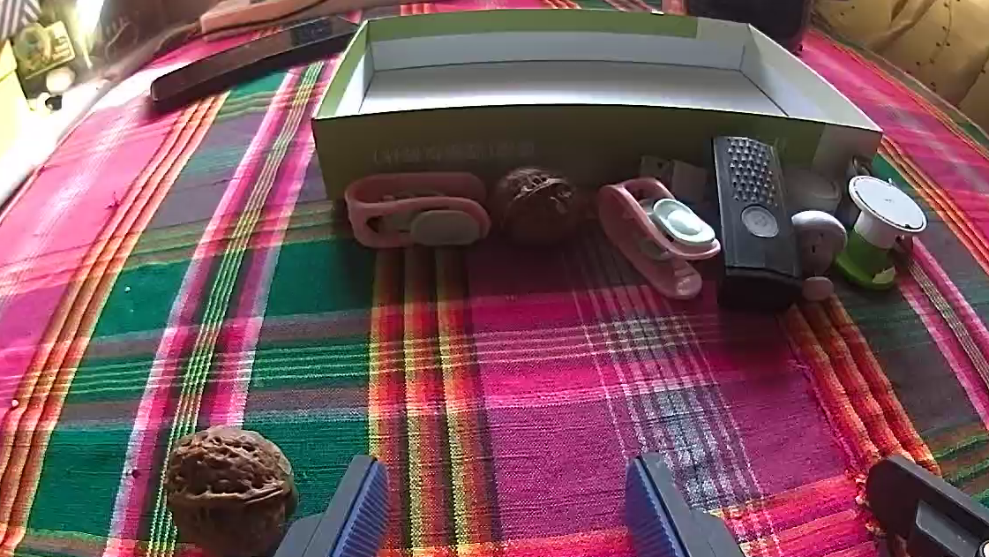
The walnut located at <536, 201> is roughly 0.03 m across.
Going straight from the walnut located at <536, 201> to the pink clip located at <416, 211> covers 0.04 m.
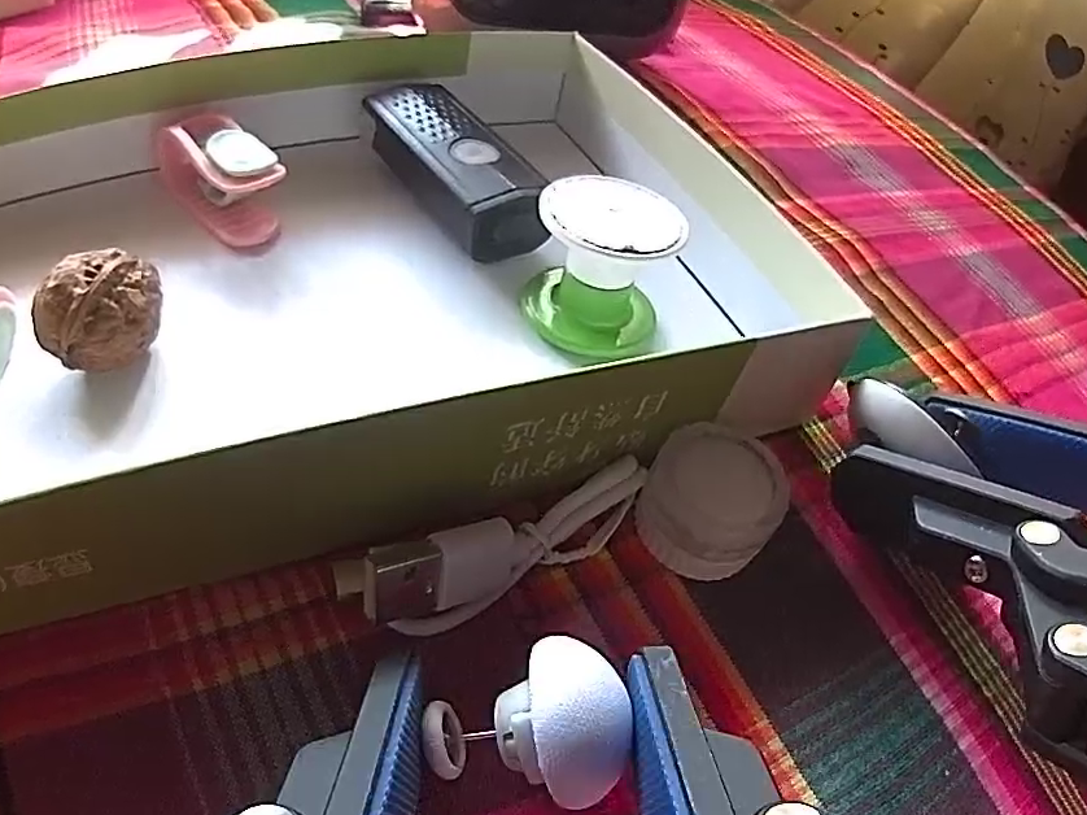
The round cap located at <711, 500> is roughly 0.03 m across.
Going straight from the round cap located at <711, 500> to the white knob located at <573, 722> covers 0.06 m.
